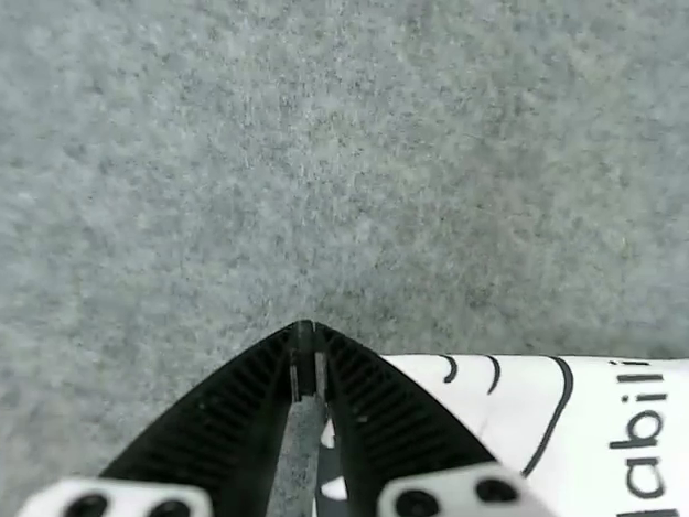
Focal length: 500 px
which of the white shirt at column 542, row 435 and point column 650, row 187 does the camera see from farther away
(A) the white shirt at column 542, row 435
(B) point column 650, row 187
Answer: B
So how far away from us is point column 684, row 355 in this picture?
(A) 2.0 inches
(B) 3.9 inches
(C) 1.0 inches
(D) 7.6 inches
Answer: D
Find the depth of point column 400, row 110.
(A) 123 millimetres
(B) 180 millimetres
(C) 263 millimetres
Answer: B
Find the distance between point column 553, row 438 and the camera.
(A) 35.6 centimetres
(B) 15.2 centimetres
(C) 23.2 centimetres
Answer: B
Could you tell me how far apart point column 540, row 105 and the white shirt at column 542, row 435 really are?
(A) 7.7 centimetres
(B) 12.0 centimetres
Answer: B
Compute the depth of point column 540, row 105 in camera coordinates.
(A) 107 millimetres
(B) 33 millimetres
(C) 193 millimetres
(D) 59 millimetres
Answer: C
